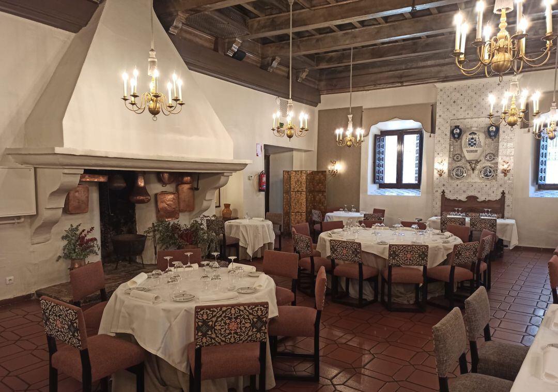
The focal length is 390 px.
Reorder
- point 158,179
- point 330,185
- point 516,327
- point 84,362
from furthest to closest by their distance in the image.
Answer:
point 330,185, point 158,179, point 516,327, point 84,362

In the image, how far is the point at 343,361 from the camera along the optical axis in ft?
12.6

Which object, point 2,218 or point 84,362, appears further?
point 2,218

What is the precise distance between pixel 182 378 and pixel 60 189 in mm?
3246

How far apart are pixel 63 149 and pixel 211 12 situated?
454cm

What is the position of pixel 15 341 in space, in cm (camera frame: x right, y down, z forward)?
(-281, 155, 416)

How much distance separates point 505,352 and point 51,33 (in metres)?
6.44

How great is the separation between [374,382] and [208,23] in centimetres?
713

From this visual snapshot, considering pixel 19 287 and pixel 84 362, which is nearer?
pixel 84 362

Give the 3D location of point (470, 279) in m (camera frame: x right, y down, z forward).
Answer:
(2.62, 1.14, 5.35)

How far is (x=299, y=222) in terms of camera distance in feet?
35.8

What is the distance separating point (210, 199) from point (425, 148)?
644 cm

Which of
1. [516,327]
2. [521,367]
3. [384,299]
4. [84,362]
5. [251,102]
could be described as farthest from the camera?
[251,102]

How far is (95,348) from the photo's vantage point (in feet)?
9.48

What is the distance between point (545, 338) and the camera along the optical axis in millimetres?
2545

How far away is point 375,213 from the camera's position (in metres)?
9.73

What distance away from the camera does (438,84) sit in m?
10.4

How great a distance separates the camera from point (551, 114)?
5.80 meters

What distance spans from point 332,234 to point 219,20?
15.8ft

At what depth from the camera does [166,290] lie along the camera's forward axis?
3375 mm

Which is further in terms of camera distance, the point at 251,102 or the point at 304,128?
the point at 251,102

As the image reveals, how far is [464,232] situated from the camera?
7.04 m

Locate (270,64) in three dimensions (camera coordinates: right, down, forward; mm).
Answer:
(-202, -3311, 9867)
